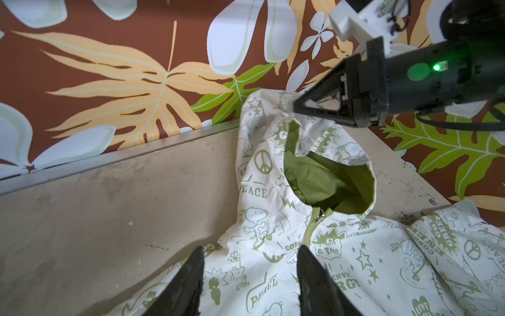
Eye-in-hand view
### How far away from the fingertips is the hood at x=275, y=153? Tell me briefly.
From the fingertips, the distance to the hood at x=275, y=153 comes to 148 mm.

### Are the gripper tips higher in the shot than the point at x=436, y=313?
Yes.

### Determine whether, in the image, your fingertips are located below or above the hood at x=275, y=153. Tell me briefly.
The fingertips appear below the hood at x=275, y=153 in the image.

